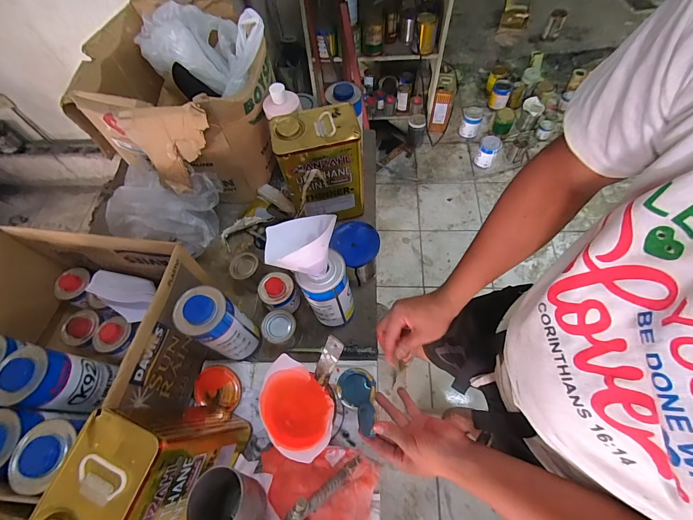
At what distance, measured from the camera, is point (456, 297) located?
48.0 centimetres

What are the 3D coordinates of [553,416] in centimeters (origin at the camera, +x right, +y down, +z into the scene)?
(21.3, 16.1, 33.4)

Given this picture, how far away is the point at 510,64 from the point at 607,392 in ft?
8.104

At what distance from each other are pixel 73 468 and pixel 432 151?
75.09 inches

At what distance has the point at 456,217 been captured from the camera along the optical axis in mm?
1612

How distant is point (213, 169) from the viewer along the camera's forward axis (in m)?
0.730

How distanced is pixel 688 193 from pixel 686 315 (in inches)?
3.16

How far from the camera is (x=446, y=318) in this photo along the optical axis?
483 millimetres

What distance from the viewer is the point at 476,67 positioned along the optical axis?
2209mm

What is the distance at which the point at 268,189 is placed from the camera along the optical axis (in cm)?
83.8

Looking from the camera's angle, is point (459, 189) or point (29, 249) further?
point (459, 189)

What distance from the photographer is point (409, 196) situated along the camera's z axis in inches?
67.14

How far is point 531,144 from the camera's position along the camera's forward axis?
1714 mm

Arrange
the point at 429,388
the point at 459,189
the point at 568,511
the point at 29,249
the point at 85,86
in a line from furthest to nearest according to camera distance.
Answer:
the point at 459,189 > the point at 429,388 > the point at 85,86 > the point at 29,249 > the point at 568,511

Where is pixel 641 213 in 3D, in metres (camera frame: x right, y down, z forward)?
(0.211, -0.033, 0.232)

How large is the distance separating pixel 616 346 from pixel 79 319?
0.840 metres

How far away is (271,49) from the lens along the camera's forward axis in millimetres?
1449

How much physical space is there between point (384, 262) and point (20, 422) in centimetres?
125.9

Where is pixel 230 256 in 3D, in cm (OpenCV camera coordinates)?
(-28.1, -1.0, 78.4)

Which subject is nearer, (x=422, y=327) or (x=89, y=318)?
(x=422, y=327)

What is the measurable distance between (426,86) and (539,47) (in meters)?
1.185

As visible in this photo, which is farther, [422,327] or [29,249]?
[29,249]

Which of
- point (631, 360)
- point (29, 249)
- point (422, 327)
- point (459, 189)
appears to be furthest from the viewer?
point (459, 189)
